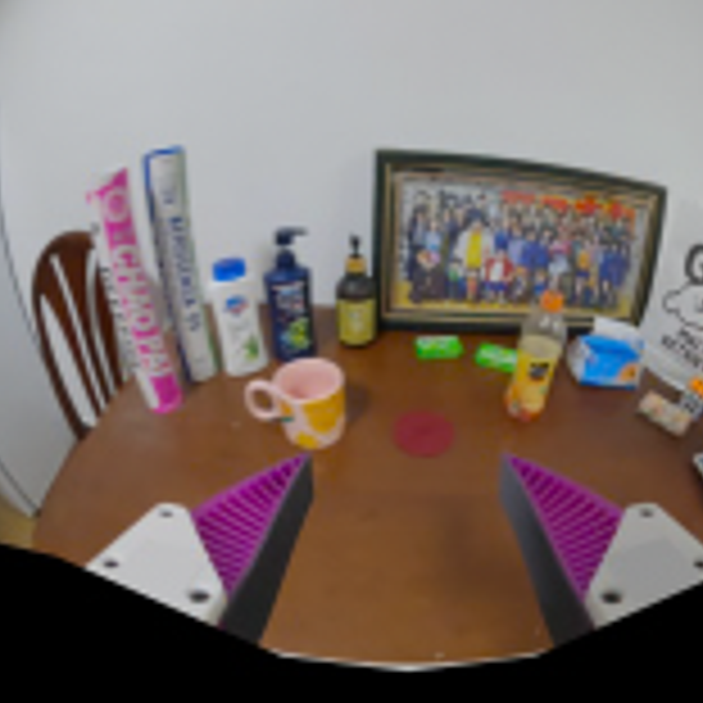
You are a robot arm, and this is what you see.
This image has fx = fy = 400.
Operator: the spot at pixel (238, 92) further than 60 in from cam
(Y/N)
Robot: N
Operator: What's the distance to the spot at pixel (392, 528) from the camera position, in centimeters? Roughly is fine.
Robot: 44
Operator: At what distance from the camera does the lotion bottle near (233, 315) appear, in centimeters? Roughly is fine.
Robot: 63
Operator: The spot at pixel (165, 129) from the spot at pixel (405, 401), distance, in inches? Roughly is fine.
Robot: 30
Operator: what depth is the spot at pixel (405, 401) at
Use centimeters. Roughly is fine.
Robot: 64
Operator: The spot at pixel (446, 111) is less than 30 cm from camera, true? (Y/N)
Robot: N
